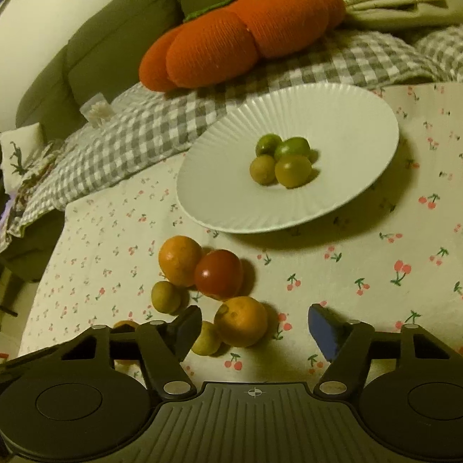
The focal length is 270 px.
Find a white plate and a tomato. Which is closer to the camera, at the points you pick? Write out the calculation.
White plate: at (344, 118), depth: about 22.9 cm
Tomato: at (219, 273), depth: about 18.4 cm
Depths: 18.4 < 22.9
Answer: tomato
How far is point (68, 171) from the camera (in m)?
0.45
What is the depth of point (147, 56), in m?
0.32
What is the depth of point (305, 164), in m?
0.21
